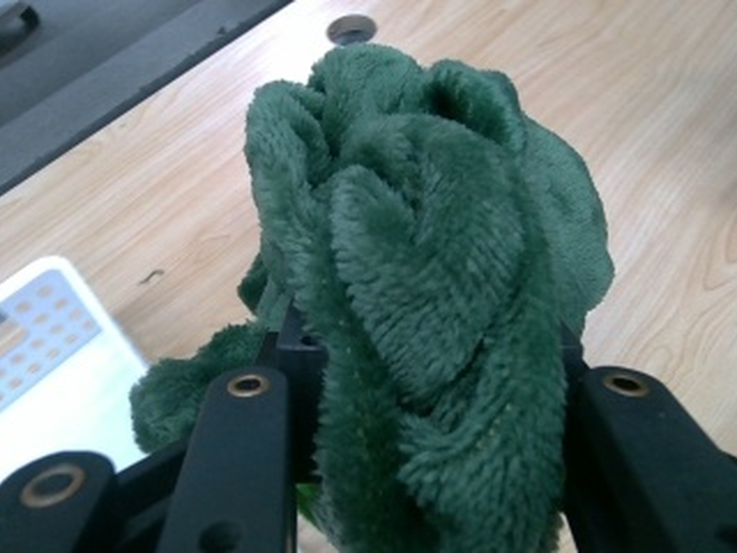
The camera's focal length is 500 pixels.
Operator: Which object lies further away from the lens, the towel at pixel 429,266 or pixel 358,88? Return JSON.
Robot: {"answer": "pixel 358,88"}
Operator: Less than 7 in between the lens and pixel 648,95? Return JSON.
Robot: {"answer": false}
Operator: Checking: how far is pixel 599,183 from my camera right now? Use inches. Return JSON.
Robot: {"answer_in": 14.7}
